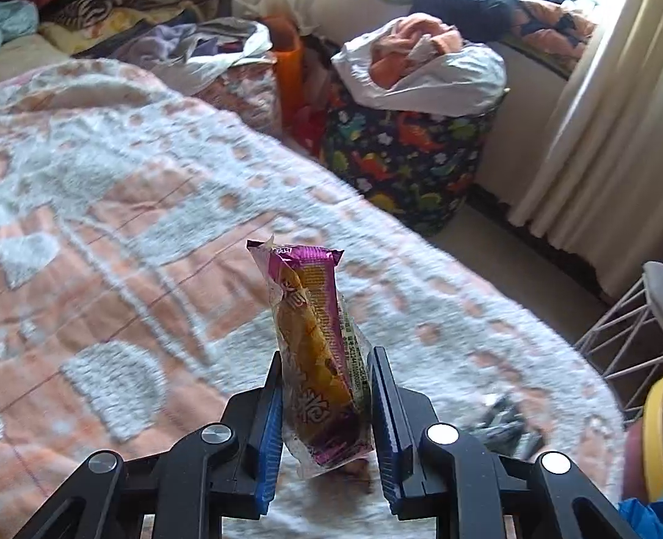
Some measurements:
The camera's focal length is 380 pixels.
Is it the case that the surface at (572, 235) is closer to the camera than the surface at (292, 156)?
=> no
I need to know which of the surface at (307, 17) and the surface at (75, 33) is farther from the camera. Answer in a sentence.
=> The surface at (307, 17) is further.
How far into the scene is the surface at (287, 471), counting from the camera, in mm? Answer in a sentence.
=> I'd say 158mm.
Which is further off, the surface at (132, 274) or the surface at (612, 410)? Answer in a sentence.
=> The surface at (612, 410) sits farther back.
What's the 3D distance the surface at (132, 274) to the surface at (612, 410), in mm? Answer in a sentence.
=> My estimate is 396mm.
